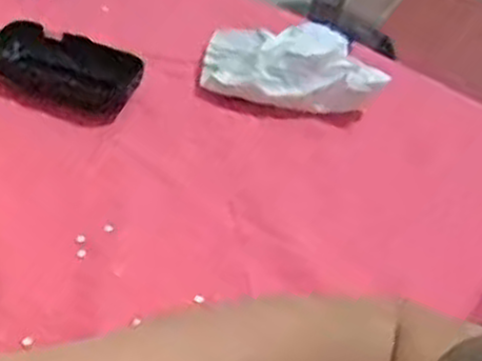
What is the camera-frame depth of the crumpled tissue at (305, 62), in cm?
60.4
